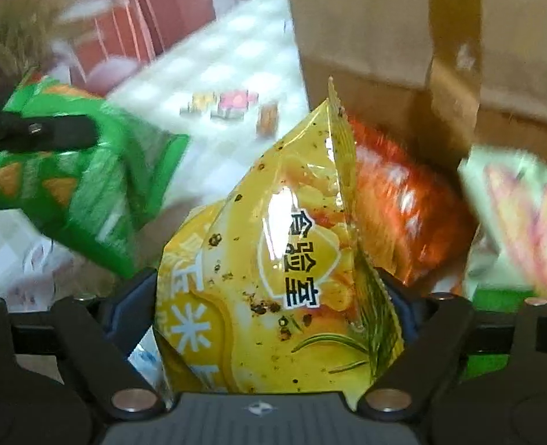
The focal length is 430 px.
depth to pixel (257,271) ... 11cm
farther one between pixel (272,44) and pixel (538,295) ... pixel (272,44)
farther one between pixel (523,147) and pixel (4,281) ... pixel (4,281)
